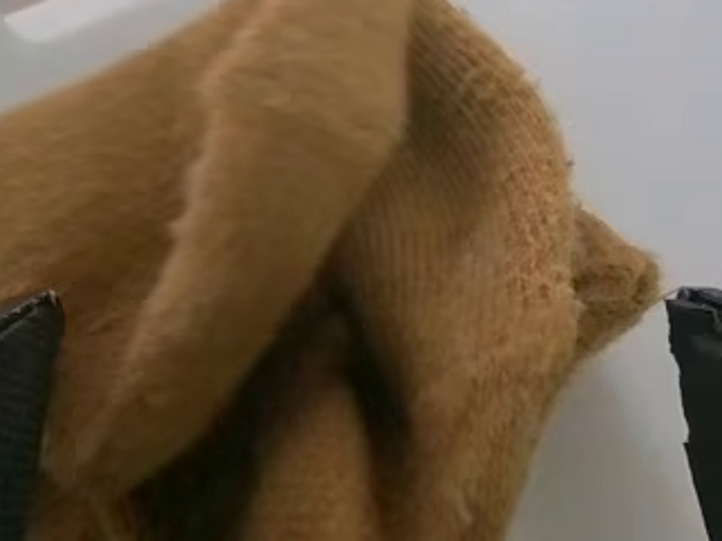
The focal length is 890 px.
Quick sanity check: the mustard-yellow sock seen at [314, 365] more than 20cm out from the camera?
no
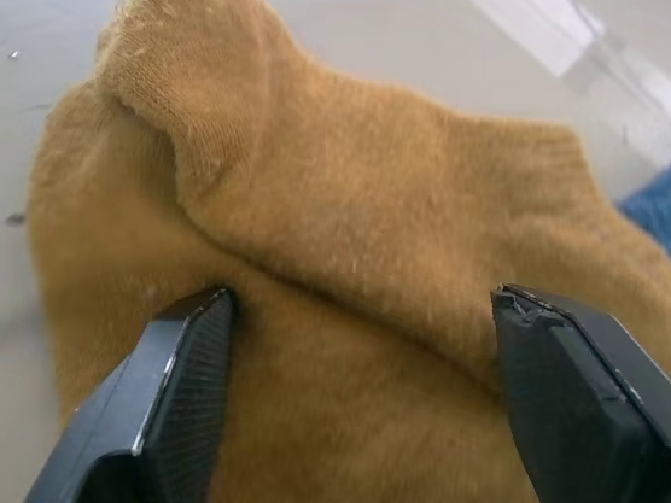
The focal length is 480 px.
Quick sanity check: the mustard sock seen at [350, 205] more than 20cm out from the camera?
no
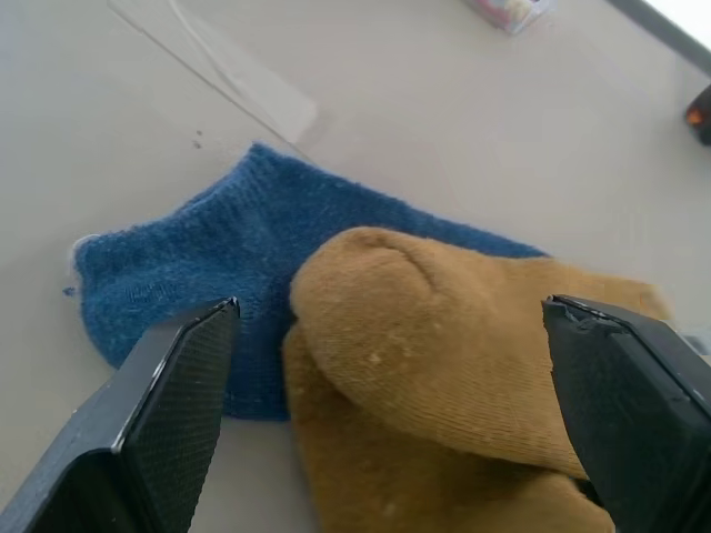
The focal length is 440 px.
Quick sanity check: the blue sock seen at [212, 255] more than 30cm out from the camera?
no
